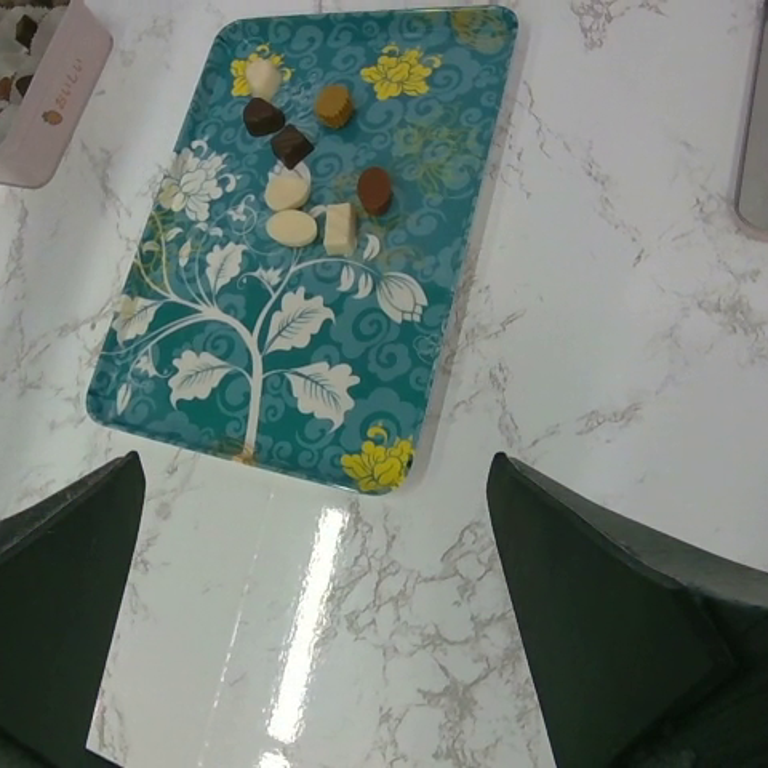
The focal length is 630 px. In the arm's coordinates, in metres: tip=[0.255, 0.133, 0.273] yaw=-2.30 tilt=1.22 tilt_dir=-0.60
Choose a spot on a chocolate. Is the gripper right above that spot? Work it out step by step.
Chocolate: pixel (261, 116)
Going straight down, the gripper lands at: (460, 549)
Gap right in the picture ≈ -0.128 m
Gap up in the picture ≈ 0.344 m
Picture right, in the arm's axes = (cos(yaw), sin(yaw)) = (cos(-2.30), sin(-2.30)) = (-0.666, -0.746)
Picture up, in the arm's axes = (-sin(yaw), cos(yaw)) = (0.746, -0.666)
Move = gap right * picture right + gap up * picture up = -0.128 * (-0.666, -0.746) + 0.344 * (0.746, -0.666) = (0.342, -0.134) m
New position = tip + move = (0.255, 0.133) + (0.342, -0.134) = (0.597, -0.001) m
Length of the move = sqrt(0.342^2 + (-0.134)^2) = 0.367 m
Lined up (within 0.02 m)? 0.367 >= 0.02, so no
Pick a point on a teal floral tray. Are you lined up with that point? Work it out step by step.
Teal floral tray: pixel (253, 351)
Going straight down, the gripper lands at: (460, 549)
Gap right in the picture ≈ -0.139 m
Gap up in the picture ≈ 0.148 m
Picture right, in the arm's axes = (cos(yaw), sin(yaw)) = (cos(-2.30), sin(-2.30)) = (-0.666, -0.746)
Picture up, in the arm's axes = (-sin(yaw), cos(yaw)) = (0.746, -0.666)
Move = gap right * picture right + gap up * picture up = -0.139 * (-0.666, -0.746) + 0.148 * (0.746, -0.666) = (0.203, 0.005) m
New position = tip + move = (0.255, 0.133) + (0.203, 0.005) = (0.458, 0.138) m
Length of the move = sqrt(0.203^2 + 0.005^2) = 0.203 m
Lined up (within 0.02 m)? 0.203 >= 0.02, so no
